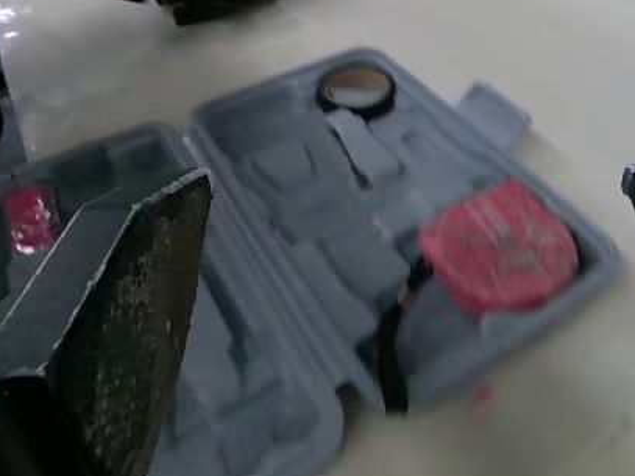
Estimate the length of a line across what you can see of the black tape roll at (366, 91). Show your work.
True size ≈ 4.6 cm
Endpoints: (318, 81), (394, 97)
Size in the image = √((394 − 318)² + (97 − 81)²) = 78 px
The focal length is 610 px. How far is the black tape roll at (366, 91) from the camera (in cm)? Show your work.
Depth = focal length × true size ÷ size in the image = 610 × 4.6 ÷ 78 = 36.0 cm
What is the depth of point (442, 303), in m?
0.24
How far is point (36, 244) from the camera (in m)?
0.25
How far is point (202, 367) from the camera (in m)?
0.21
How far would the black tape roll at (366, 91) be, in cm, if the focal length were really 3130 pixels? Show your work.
Depth = focal length × true size ÷ size in the image = 3130 × 4.6 ÷ 78 = 184.6 cm
